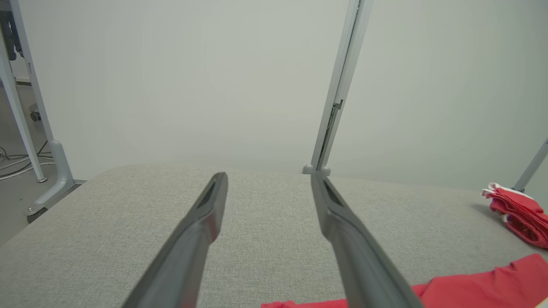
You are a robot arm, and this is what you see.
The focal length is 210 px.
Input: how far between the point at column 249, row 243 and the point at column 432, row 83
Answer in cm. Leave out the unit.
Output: 81.3
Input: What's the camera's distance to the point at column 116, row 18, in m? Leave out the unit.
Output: 0.578
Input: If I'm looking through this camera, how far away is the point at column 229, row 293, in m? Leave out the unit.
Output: 0.214
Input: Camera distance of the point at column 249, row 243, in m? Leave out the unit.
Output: 0.276
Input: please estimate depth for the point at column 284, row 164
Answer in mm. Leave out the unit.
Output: 814
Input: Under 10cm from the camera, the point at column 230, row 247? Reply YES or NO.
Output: NO.
